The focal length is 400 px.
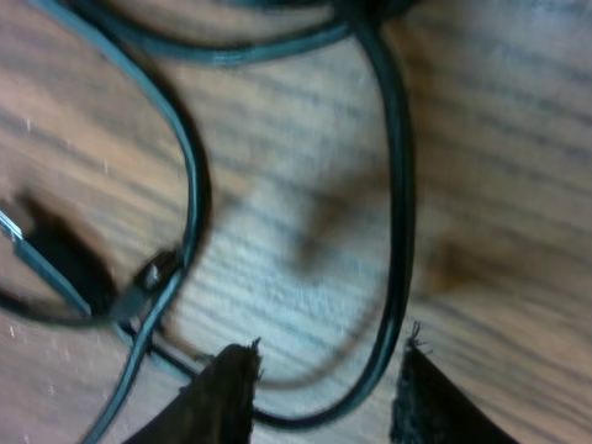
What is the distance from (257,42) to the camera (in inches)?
3.56

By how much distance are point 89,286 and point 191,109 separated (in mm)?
66

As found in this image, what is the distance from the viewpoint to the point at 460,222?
0.095 metres

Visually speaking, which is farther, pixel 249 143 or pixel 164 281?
pixel 164 281

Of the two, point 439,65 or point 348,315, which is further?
point 348,315

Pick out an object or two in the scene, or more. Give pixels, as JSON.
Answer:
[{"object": "cables", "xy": [400, 185]}]

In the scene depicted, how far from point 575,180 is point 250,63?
7.9 centimetres

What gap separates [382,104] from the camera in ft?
0.292

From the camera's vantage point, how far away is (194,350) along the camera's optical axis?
13.8cm

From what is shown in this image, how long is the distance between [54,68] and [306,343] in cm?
10.2

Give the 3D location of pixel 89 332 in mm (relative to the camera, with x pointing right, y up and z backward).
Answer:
(-73, -39, -148)

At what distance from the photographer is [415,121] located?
0.089 meters

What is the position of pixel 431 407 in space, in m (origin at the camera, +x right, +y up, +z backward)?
(0.023, -0.032, -0.067)

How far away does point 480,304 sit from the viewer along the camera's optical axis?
0.103m

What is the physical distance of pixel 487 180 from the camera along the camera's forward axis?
0.294ft

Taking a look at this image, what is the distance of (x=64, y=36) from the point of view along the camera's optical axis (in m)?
0.104

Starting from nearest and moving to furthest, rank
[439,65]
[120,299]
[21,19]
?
[439,65], [21,19], [120,299]

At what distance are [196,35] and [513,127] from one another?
0.245 ft
